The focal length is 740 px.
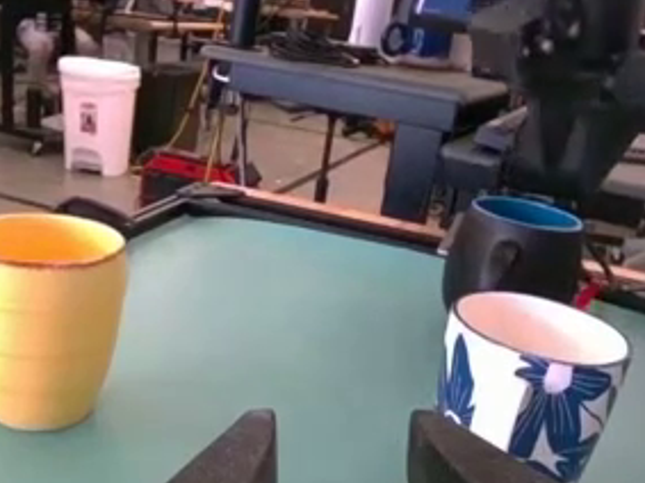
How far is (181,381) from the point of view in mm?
468

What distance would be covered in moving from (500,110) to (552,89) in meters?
0.895

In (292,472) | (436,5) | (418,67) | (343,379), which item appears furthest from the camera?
(418,67)

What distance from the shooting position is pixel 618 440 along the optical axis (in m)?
0.486

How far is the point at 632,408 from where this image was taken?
0.533 metres

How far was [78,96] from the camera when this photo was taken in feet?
11.579

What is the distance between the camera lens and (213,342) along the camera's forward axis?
525 mm

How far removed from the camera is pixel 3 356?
1.200 feet

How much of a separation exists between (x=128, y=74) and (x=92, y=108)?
24.5cm

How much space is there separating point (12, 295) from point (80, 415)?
0.091 meters

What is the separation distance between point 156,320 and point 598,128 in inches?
13.17

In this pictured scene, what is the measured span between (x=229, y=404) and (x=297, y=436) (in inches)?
1.97

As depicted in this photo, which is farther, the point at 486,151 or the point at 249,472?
the point at 486,151

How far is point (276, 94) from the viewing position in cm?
126.2

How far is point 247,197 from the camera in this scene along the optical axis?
858 millimetres

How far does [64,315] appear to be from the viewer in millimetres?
365

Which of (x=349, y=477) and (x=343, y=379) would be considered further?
(x=343, y=379)

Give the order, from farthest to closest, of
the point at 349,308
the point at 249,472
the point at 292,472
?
the point at 349,308 → the point at 292,472 → the point at 249,472

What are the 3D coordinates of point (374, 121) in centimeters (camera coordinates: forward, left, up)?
(122.8, -8.2, 19.1)

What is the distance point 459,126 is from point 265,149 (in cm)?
268.4

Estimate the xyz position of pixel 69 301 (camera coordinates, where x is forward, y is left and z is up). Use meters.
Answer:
(0.363, 0.127, -0.030)

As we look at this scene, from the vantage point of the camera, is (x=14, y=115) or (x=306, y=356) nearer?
(x=306, y=356)

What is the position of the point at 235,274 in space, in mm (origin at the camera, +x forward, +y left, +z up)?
(659, 78, -30)
